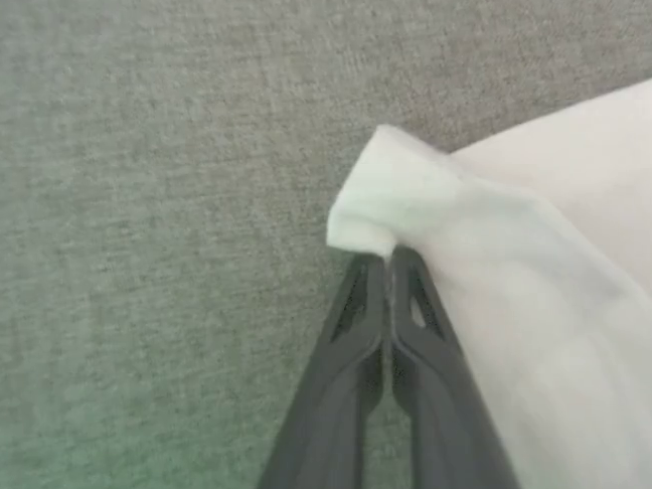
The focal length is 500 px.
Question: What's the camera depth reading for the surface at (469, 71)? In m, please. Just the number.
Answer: 0.121

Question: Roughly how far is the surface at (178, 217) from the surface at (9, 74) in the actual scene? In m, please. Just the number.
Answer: 0.052

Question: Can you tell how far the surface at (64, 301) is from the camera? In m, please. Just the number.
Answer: 0.120

